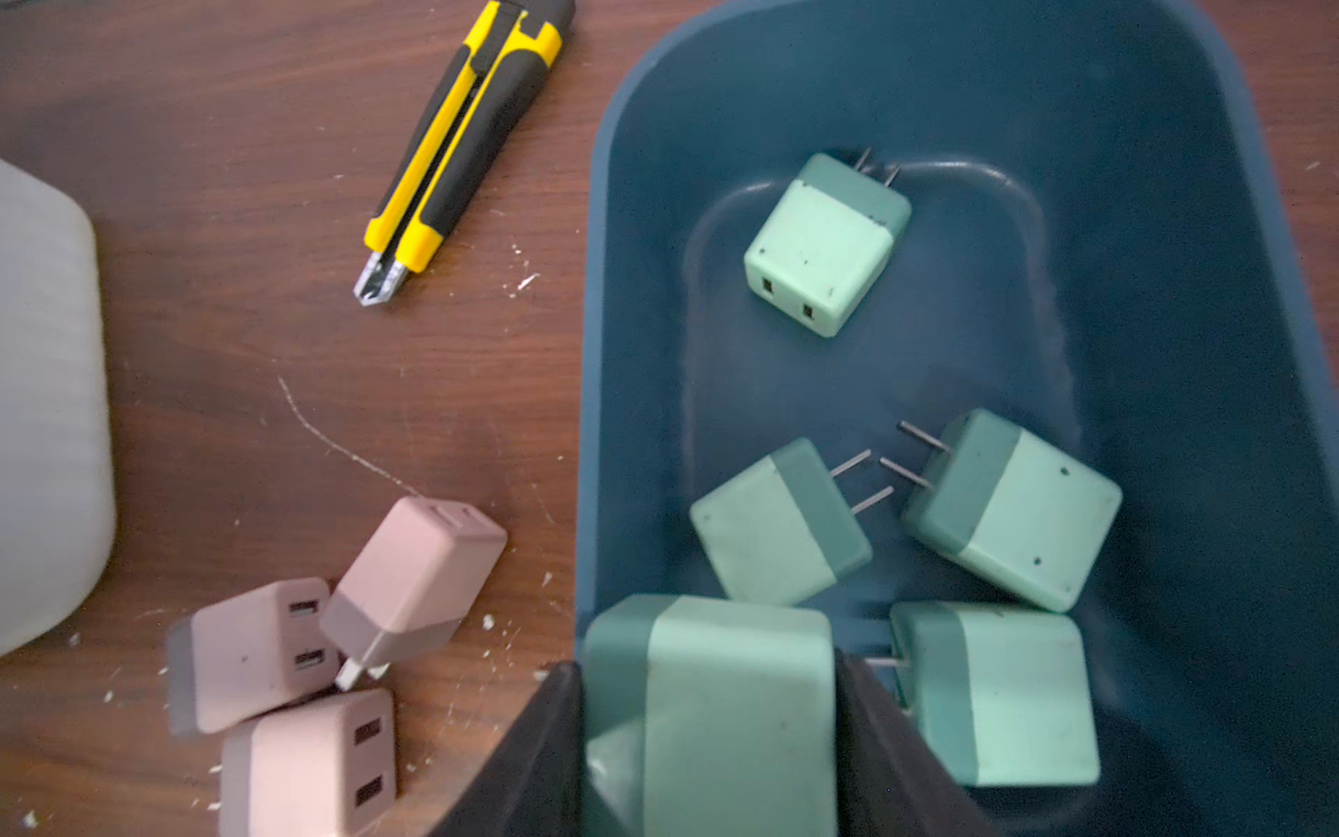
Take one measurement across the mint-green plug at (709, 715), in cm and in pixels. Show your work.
True size ≈ 4.6 cm
Edge pixels: (583, 715), (837, 715)
Apparent size = 837 - 583 = 254 px
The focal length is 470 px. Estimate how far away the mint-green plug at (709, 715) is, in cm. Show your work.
Distance = focal length · true size / apparent size = 470 · 4.6 / 254 = 8.5 cm
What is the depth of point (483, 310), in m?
0.22
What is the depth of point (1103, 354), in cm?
15.5
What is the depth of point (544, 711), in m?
0.08
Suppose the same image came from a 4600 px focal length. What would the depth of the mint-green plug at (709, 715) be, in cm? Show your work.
Distance = focal length · true size / apparent size = 4600 · 4.6 / 254 = 83.3 cm
